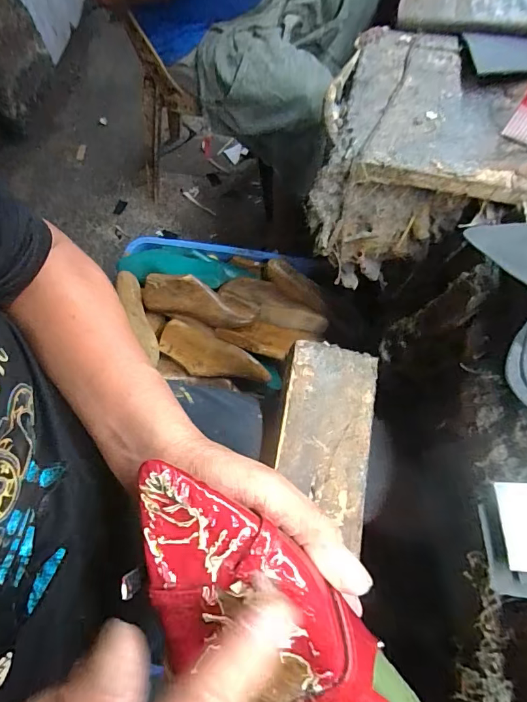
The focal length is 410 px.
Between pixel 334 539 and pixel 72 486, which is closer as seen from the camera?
pixel 334 539

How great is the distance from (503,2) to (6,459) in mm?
680

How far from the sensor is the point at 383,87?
0.458 metres

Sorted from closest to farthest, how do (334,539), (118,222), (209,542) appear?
(209,542) → (334,539) → (118,222)

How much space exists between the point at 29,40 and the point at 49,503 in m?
1.700

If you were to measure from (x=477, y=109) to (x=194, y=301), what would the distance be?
0.495 meters

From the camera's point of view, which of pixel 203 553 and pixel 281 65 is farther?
pixel 281 65

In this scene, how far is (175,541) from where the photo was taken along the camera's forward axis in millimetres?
205

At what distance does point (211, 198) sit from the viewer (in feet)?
4.250

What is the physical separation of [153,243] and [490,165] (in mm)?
675

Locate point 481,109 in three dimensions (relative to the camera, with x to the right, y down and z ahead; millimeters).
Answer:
(219, -252, 452)

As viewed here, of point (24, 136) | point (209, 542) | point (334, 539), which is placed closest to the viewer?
point (209, 542)

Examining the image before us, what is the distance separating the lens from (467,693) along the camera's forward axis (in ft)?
0.992

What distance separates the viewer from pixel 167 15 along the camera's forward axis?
741 mm

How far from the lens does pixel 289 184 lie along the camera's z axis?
0.918 meters

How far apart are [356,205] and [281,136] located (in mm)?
456

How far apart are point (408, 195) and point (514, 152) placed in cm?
9.5

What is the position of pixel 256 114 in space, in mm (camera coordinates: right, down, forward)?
(-19, -461, 784)

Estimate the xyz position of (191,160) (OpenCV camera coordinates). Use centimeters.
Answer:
(-25.6, -64.9, 134.6)

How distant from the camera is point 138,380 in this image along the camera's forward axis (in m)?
0.283

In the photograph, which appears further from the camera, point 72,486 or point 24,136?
point 24,136

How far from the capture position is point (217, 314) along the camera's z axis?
0.757 metres

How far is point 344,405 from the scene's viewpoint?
437mm
